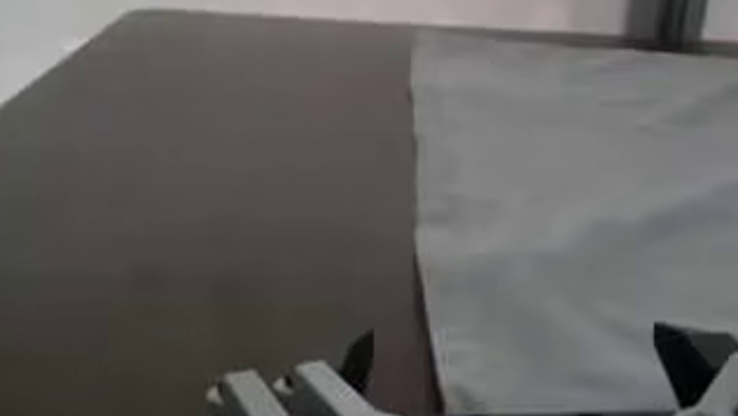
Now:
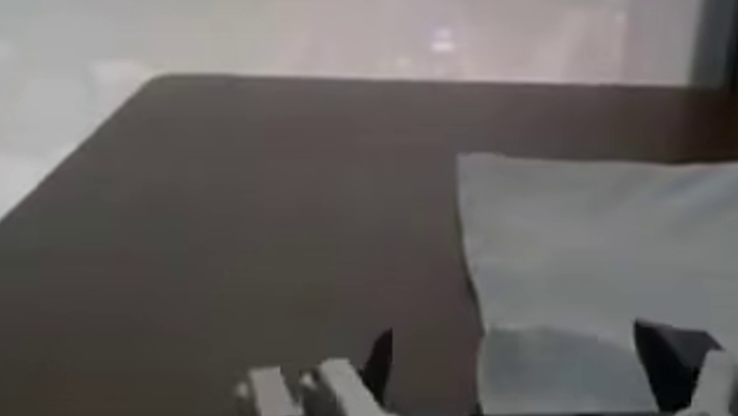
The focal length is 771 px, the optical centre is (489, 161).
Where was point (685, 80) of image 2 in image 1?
[620, 31]
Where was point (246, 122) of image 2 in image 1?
[219, 48]
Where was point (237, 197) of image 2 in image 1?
[210, 99]
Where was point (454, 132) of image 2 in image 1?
[400, 59]
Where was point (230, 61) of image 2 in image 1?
[205, 11]
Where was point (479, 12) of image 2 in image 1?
out of view
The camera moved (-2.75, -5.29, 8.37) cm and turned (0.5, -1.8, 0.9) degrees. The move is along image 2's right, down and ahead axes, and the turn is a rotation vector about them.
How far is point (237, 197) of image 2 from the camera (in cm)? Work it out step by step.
Same point in image 1: (210, 99)
Lens distortion: small
Corrected for the turn = (210, 99) rotated by (-0.5, 1.8, -0.9) degrees = (236, 111)
Disparity in y = 111 - 197 = -86 px
Pixels from centre = 111 - 161 = -50 px
Depth = (focal length * move down - pixels from centre * move ahead) / disparity = (771 * (-5.29) - (-50) * 8.37) / (-86) = (-4078.59 - (-418.5)) / (-86) = -3660.09 / (-86) = 42.6 cm
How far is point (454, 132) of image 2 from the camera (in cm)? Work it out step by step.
Same point in image 1: (400, 59)
Lens distortion: small
Corrected for the turn = (400, 59) rotated by (-0.5, 1.8, -0.9) degrees = (423, 67)
Disparity in y = 67 - 132 = -65 px
Pixels from centre = 67 - 161 = -94 px
Depth = (focal length * move down - pixels from centre * move ahead) / disparity = (771 * (-5.29) - (-94) * 8.37) / (-65) = (-4078.59 - (-786.78)) / (-65) = -3291.81 / (-65) = 50.6 cm
